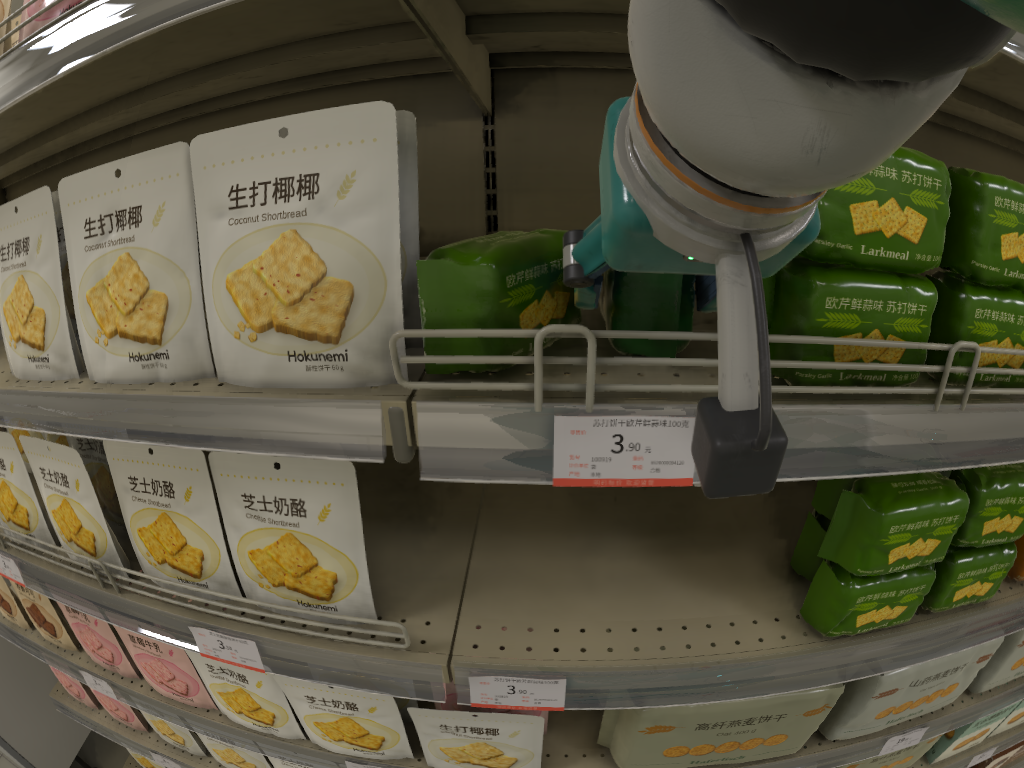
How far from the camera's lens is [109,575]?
1.160 ft

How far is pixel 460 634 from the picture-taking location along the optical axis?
0.362 m

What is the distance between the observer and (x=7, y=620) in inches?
20.27

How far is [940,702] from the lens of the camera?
0.393 metres

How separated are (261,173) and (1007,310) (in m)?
0.438

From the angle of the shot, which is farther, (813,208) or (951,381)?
(951,381)

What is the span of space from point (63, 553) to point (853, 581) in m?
0.745

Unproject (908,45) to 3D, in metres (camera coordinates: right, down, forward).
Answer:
(0.058, -0.049, 0.048)

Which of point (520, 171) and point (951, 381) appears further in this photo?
point (520, 171)

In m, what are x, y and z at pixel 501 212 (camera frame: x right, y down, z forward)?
(-0.012, -0.195, 0.568)

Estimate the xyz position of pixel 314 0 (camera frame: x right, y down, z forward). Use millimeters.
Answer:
(-129, -251, 257)

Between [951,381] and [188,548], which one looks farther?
[188,548]

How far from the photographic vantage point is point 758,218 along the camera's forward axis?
0.397ft

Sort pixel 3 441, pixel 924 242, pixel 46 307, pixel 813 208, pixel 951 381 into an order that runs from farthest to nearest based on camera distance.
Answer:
pixel 3 441 → pixel 46 307 → pixel 951 381 → pixel 924 242 → pixel 813 208

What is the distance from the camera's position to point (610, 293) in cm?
28.6

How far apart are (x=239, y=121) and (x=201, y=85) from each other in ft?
0.587

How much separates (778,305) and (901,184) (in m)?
0.094

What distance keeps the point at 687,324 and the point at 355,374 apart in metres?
0.183

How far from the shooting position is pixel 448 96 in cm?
51.4

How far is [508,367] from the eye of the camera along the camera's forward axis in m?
0.277

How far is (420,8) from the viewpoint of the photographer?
0.215 meters

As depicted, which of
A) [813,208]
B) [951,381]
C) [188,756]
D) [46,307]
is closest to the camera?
[813,208]
